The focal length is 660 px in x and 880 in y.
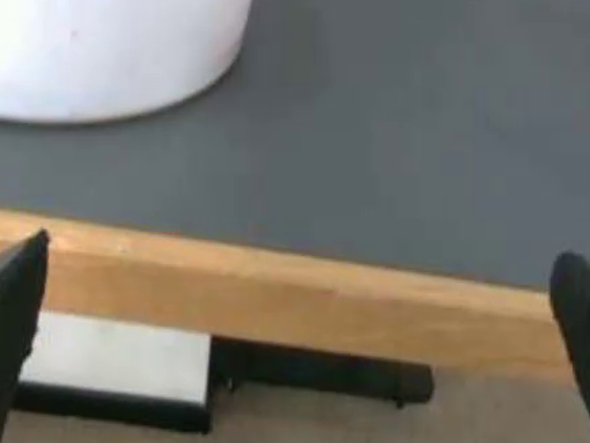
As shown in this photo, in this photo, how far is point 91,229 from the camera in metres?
0.23

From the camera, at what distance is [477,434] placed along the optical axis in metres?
1.34

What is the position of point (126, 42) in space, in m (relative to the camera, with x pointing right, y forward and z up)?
(-0.067, 0.260, 0.053)

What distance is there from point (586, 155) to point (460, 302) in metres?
0.13

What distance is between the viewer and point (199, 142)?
28.4 cm

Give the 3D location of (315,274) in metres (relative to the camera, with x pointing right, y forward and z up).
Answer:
(0.007, 0.239, -0.014)

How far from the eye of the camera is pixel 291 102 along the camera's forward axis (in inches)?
12.74

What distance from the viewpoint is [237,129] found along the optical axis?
29.6 centimetres

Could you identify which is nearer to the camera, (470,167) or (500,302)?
(500,302)

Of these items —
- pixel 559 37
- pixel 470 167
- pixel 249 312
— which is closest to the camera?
pixel 249 312

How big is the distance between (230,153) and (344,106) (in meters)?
0.07

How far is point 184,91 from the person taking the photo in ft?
0.98

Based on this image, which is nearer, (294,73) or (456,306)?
(456,306)

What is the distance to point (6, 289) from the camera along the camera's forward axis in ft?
0.35

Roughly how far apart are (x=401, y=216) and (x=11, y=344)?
187mm

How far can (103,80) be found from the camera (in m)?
0.26

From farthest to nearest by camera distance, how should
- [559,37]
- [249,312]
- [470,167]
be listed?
[559,37] > [470,167] > [249,312]

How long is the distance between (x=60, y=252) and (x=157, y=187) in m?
0.04

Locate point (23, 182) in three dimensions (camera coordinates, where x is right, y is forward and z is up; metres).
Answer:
(-0.102, 0.242, 0.011)

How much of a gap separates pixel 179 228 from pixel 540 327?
13.6 cm

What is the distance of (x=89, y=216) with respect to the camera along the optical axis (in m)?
0.24

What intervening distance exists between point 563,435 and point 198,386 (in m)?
0.77

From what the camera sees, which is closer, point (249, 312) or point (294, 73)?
point (249, 312)
